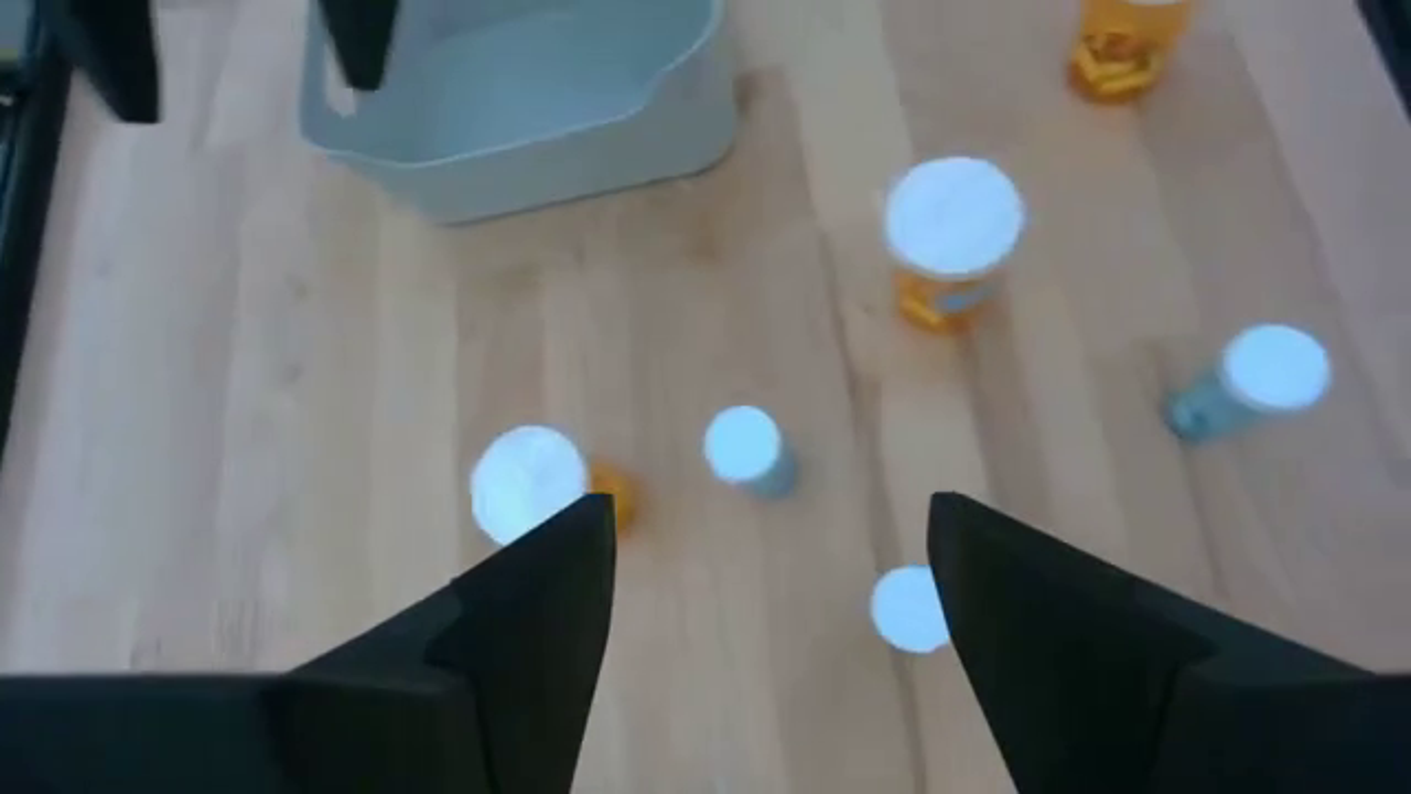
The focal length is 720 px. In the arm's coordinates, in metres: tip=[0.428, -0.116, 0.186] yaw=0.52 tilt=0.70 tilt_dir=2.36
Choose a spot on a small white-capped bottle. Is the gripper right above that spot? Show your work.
Small white-capped bottle: pixel (909, 612)
Going straight down, the gripper lands at: (841, 596)
Error right in the picture ≈ 0.023 m
Error up in the picture ≈ -0.008 m
Picture right, in the arm's axes = (cos(yaw), sin(yaw)) = (cos(0.52), sin(0.52)) = (0.868, 0.497)
Picture up, in the arm's axes = (-sin(yaw), cos(yaw)) = (-0.497, 0.868)
Move = error right * picture right + error up * picture up = 0.023 * (0.868, 0.497) + (-0.008) * (-0.497, 0.868) = (0.024, 0.004) m
Target = tip + move = (0.428, -0.116) + (0.024, 0.004) = (0.452, -0.112) m
Distance to move = sqrt(0.024^2 + 0.004^2) = 0.024 m
Lined up (within 0.02 m)? 0.024 >= 0.02, so no
